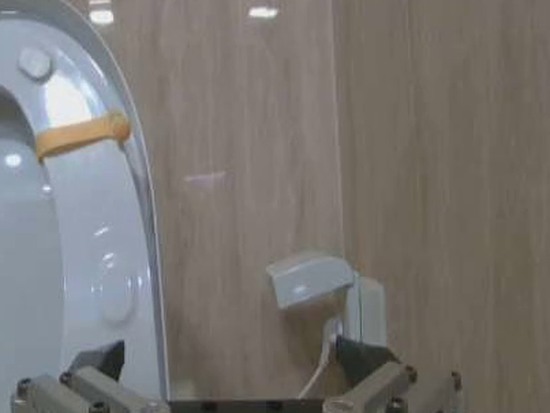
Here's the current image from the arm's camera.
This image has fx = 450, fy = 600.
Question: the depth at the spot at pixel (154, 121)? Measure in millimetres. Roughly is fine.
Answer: The estimated depth of the spot at pixel (154, 121) from the camera is 732 millimeters.

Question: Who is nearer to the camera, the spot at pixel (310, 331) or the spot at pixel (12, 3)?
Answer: Comparing the spot at pixel (310, 331) with the spot at pixel (12, 3), the nearer to the camera is the spot at pixel (12, 3).

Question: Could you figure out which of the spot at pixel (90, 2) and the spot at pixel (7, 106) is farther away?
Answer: In terms of distance to the camera, between the spot at pixel (90, 2) and the spot at pixel (7, 106) the larger belongs to the spot at pixel (90, 2).

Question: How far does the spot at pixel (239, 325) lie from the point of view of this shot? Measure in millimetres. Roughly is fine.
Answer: In this image, the depth of the spot at pixel (239, 325) is roughly 730 millimeters.

